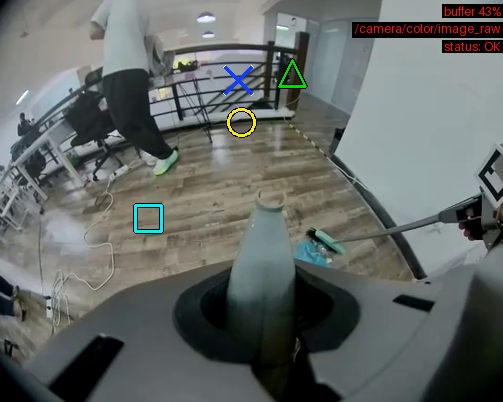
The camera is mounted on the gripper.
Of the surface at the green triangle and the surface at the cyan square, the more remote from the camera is the surface at the green triangle.
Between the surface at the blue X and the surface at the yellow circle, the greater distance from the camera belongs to the surface at the blue X.
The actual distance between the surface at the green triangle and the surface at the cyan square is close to 2.36 m.
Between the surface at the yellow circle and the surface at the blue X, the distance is 1.50 m.
